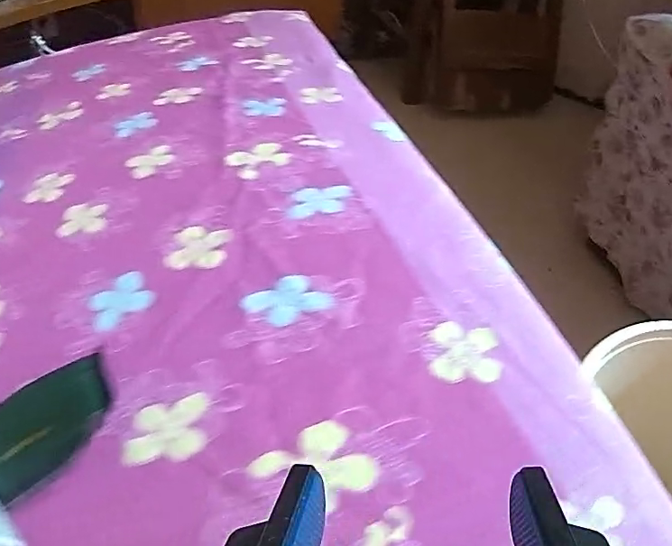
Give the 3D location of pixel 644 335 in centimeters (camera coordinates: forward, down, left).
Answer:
(39.5, 4.5, -24.6)

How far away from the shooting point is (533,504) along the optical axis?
0.293ft

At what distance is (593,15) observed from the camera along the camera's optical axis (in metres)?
1.370

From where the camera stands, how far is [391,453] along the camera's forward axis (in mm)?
229

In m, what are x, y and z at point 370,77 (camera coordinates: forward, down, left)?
(1.626, -0.600, -0.090)

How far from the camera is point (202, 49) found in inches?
23.43

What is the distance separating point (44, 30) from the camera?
1247 millimetres

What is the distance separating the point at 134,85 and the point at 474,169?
35.51 inches

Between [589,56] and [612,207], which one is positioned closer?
[612,207]

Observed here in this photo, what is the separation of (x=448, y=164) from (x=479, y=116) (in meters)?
0.293

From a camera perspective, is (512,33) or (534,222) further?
(512,33)

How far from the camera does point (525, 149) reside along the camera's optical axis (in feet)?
4.394

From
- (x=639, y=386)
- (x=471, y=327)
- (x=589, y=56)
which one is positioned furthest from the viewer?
(x=589, y=56)

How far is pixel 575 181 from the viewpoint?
4.030 feet

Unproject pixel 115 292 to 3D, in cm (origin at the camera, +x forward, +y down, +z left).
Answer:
(30.2, 0.8, 12.7)

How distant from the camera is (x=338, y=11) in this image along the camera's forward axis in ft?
4.593

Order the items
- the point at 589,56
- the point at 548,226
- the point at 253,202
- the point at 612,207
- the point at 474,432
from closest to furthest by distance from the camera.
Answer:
the point at 474,432, the point at 253,202, the point at 612,207, the point at 548,226, the point at 589,56

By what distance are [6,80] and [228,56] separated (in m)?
0.293

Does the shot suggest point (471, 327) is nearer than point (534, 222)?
Yes

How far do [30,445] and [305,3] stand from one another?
139.3cm

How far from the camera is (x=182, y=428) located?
0.237 meters

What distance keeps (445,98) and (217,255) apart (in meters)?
1.217

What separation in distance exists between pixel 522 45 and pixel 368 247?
1271 millimetres
